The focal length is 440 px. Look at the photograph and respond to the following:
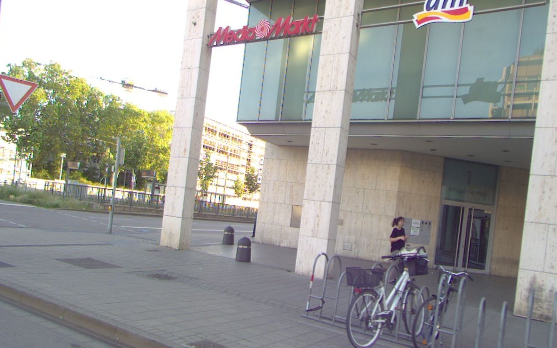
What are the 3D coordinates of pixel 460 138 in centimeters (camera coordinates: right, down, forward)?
(545, -101, 1315)

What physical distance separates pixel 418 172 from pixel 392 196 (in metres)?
1.33

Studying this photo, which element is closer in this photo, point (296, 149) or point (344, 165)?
point (344, 165)

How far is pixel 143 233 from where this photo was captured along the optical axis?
66.1ft

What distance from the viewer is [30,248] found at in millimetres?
10685

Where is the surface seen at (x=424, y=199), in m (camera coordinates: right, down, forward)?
(5.55, 0.92, 16.49)

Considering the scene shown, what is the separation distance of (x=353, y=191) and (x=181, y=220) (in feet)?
23.0

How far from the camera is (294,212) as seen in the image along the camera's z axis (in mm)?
18288

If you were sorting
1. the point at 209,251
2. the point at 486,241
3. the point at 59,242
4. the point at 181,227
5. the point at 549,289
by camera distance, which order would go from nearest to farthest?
the point at 549,289 < the point at 59,242 < the point at 181,227 < the point at 209,251 < the point at 486,241

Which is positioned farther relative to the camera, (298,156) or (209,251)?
(298,156)

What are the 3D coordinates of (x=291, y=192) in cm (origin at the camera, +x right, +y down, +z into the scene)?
(56, 74, 1849)

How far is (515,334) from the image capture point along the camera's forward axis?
7.01 metres

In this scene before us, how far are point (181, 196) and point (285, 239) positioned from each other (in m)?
6.05

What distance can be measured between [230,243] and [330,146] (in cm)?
725

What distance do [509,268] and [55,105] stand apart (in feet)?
258

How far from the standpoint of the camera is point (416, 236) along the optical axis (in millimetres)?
16338

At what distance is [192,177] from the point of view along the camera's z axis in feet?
45.6

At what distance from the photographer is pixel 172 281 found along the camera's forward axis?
876 centimetres

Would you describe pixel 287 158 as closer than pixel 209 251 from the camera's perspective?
No

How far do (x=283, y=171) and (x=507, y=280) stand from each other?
9529 mm

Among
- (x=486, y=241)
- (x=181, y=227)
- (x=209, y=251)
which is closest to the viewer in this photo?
(x=181, y=227)

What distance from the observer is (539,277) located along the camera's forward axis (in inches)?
327

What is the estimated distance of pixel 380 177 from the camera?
659 inches
